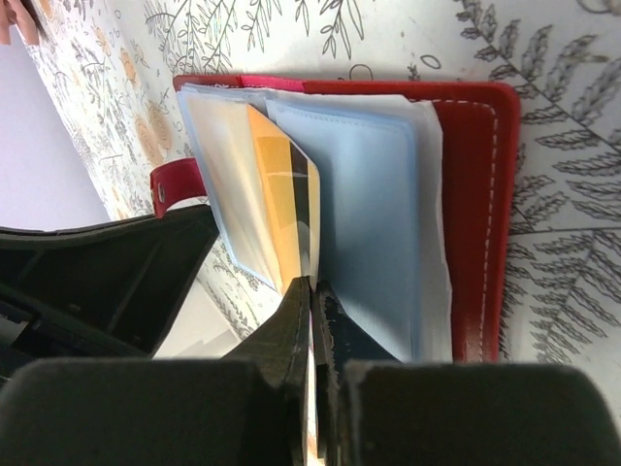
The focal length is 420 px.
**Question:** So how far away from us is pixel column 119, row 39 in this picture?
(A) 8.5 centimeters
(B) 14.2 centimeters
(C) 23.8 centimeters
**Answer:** (C) 23.8 centimeters

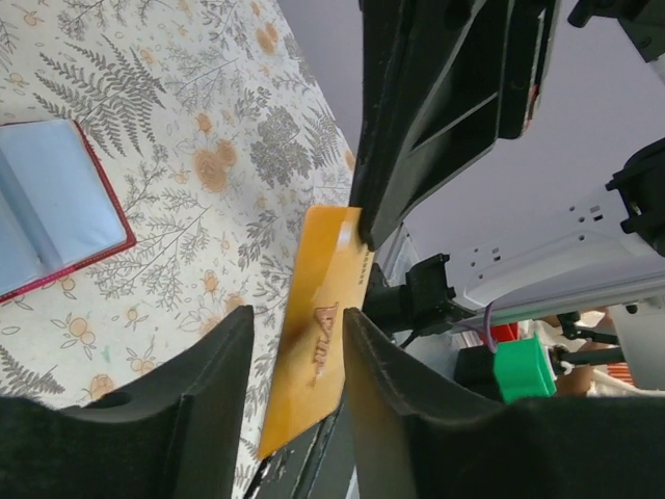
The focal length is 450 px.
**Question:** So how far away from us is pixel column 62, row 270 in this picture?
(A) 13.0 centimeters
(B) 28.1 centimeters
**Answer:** (B) 28.1 centimeters

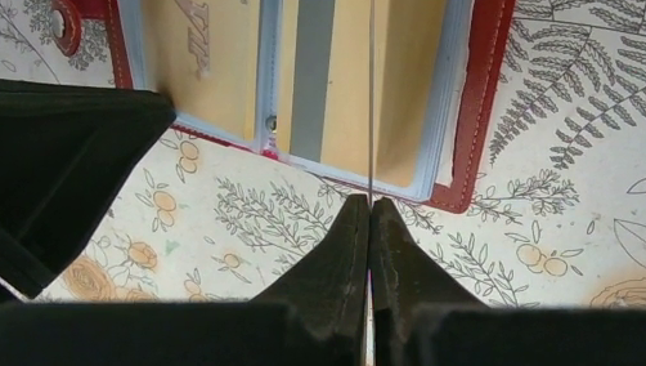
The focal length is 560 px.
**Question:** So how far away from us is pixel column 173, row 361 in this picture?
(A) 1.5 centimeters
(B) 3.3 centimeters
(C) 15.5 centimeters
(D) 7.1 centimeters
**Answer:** (B) 3.3 centimeters

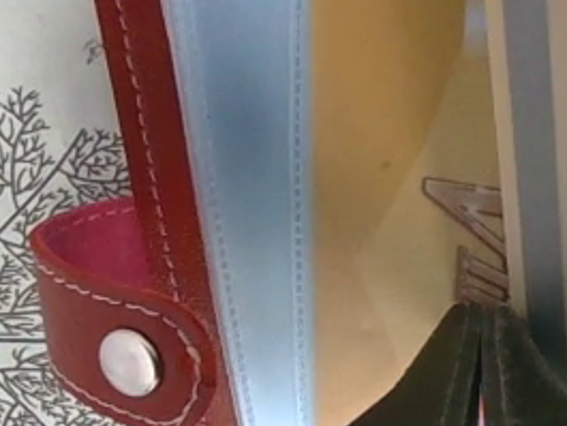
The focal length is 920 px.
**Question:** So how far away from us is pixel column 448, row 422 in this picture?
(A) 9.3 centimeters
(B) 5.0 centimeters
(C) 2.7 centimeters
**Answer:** (A) 9.3 centimeters

